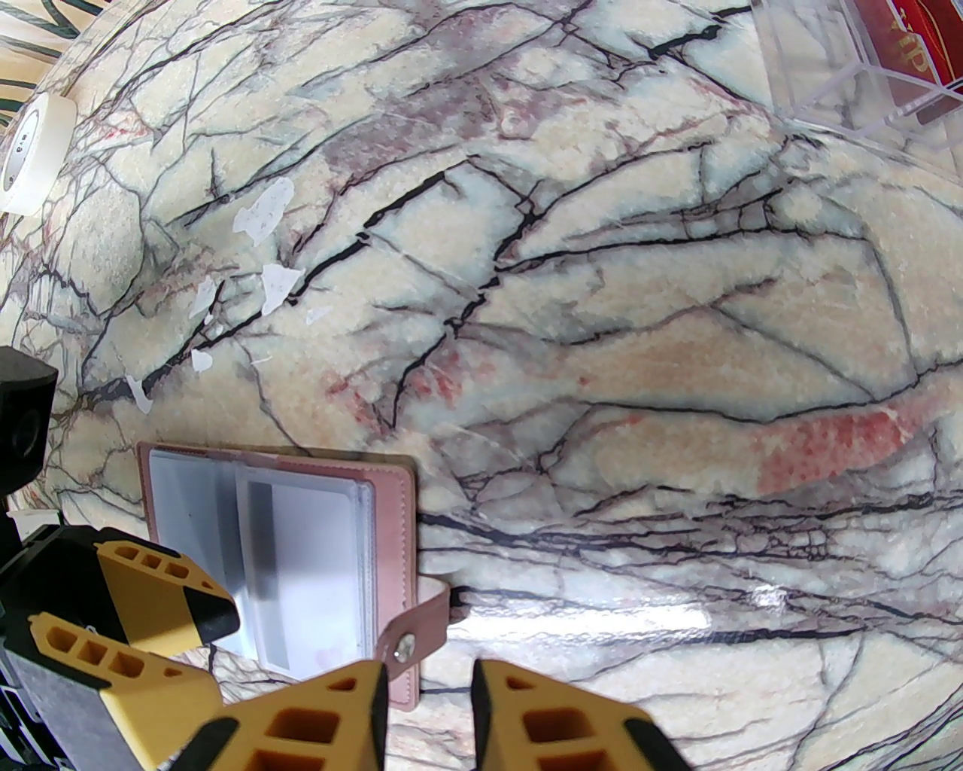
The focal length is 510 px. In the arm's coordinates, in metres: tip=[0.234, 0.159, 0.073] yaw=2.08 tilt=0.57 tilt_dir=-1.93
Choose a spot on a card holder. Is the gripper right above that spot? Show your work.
Card holder: pixel (309, 542)
Going straight down, the gripper lands at: (531, 528)
Gap right in the picture ≈ -0.080 m
Gap up in the picture ≈ -0.012 m
Picture right, in the arm's axes = (cos(yaw), sin(yaw)) = (cos(2.08), sin(2.08)) = (-0.487, 0.873)
Picture up, in the arm's axes = (-sin(yaw), cos(yaw)) = (-0.873, -0.487)
Move = gap right * picture right + gap up * picture up = -0.080 * (-0.487, 0.873) + (-0.012) * (-0.873, -0.487) = (0.049, -0.064) m
Target = tip + move = (0.234, 0.159) + (0.049, -0.064) = (0.283, 0.095) m
Length of the move = sqrt(0.049^2 + (-0.064)^2) = 0.081 m
Lined up (within 0.02 m)? 0.081 >= 0.02, so no
